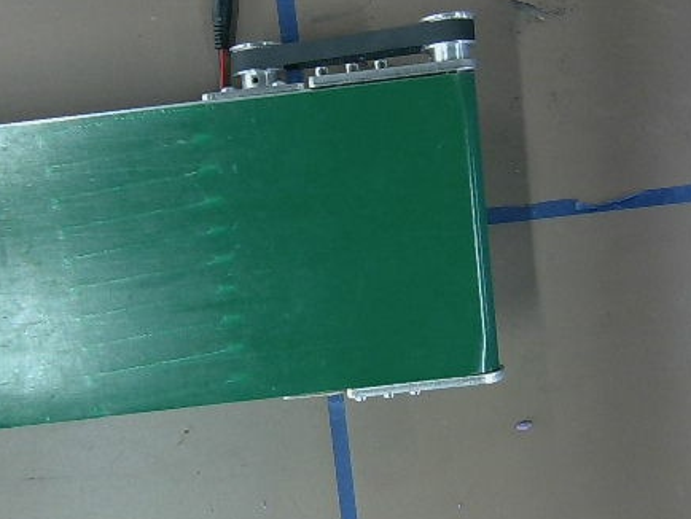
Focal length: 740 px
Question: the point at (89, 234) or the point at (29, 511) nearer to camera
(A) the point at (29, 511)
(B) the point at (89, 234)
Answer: B

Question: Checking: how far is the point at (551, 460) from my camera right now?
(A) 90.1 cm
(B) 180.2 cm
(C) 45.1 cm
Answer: C

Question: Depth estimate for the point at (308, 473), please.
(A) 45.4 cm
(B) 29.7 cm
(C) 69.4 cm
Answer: A

